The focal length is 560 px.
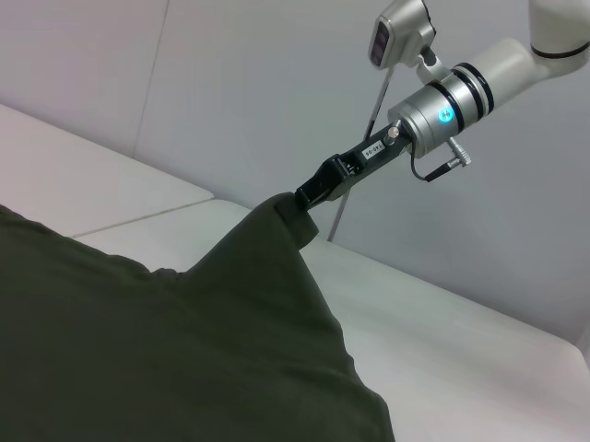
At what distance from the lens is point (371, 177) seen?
81.7 cm

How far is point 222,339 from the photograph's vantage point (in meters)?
0.465

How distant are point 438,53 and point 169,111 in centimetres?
42.3

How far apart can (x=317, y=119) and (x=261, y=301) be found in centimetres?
38.8

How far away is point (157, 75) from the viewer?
0.899 metres

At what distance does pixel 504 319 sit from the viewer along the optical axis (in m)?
0.779

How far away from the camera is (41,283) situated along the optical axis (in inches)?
18.65

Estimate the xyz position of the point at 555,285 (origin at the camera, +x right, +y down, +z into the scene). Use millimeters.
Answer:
(364, 85, 775)

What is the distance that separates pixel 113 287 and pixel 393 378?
0.265 meters

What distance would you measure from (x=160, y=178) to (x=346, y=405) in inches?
22.52

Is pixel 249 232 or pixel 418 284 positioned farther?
pixel 418 284

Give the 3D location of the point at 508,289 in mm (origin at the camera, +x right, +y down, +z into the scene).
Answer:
(308, 92, 794)

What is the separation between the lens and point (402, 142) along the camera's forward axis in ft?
1.753

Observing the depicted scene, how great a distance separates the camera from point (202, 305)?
50.9cm

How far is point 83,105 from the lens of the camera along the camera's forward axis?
95.7 centimetres

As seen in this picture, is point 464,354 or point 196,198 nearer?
point 464,354

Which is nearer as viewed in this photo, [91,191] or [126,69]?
[91,191]

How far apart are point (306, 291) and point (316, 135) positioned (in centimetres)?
36.7

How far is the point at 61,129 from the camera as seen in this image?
0.975 meters

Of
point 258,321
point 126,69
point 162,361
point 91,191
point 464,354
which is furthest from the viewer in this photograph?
point 126,69

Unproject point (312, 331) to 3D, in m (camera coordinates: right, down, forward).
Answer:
(0.021, 0.099, 0.516)

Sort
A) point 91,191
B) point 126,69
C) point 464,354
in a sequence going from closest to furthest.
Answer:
point 464,354 < point 91,191 < point 126,69

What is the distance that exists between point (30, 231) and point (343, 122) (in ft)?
1.475
